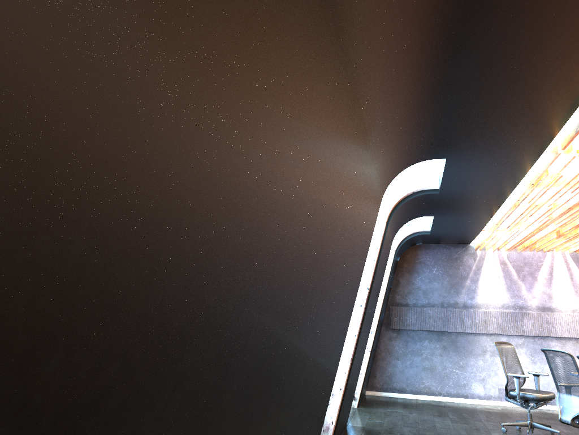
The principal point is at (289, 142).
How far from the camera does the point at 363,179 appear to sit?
3598mm

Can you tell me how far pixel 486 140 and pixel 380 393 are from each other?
24.9 ft

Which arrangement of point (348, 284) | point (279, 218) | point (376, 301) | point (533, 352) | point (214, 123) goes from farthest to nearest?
point (533, 352), point (376, 301), point (348, 284), point (279, 218), point (214, 123)

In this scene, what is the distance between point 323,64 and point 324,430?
17.0 ft

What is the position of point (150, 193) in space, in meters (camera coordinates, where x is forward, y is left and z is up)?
(1.00, 0.28, -0.10)

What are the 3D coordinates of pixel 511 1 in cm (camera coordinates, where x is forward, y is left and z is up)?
(255, -114, 73)

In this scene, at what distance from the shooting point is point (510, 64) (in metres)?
3.17

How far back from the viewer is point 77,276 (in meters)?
0.84

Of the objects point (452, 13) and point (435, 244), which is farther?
point (435, 244)

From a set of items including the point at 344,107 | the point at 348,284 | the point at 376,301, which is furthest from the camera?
the point at 376,301

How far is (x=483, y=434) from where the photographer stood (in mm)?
7033

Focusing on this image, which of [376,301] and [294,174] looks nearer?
[294,174]

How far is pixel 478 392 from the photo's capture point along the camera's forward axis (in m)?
9.71

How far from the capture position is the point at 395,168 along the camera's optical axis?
4.80 m

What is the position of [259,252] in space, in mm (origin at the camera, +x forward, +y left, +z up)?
(1733, 104, -383)

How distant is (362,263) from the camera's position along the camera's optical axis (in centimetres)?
464

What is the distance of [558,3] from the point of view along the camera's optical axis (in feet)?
8.36

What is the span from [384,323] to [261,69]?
33.4ft

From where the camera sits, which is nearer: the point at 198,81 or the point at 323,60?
the point at 198,81

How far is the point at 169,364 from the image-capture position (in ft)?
4.11

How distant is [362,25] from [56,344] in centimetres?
190

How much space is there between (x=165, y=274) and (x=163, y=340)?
0.19m

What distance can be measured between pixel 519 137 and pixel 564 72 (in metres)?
1.22
